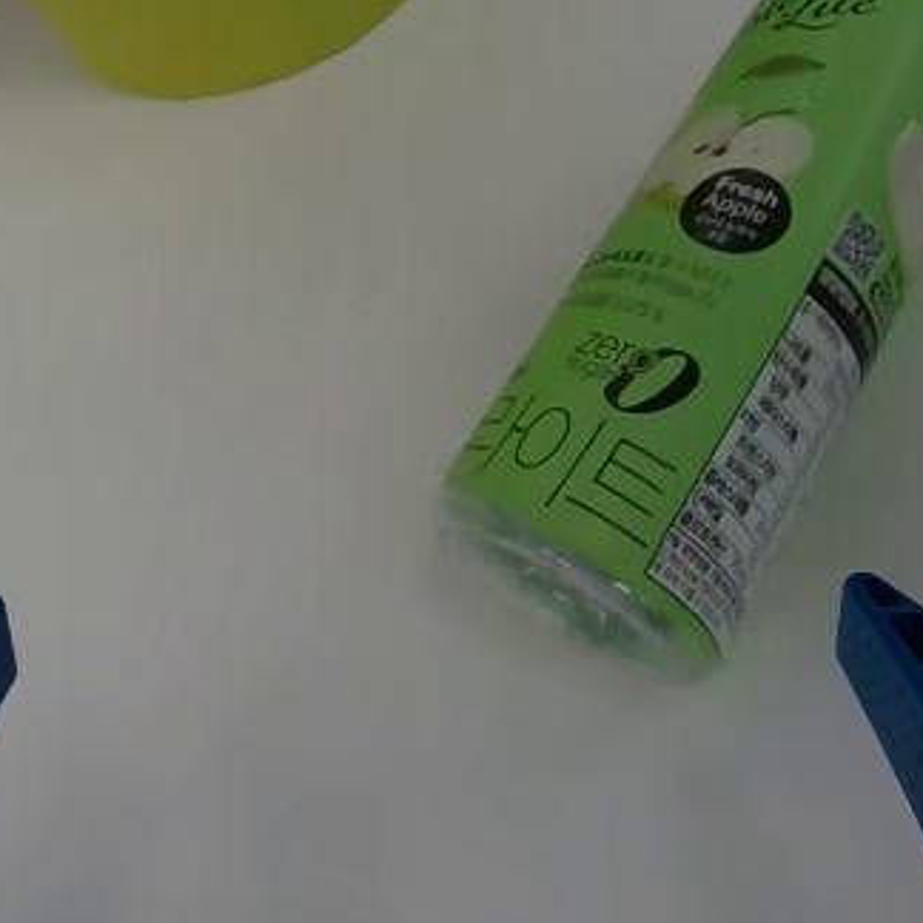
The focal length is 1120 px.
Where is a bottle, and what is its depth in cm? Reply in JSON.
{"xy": [753, 311], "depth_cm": 21.2}
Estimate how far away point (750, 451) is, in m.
0.204
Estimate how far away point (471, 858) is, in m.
0.223
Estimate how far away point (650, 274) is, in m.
0.220
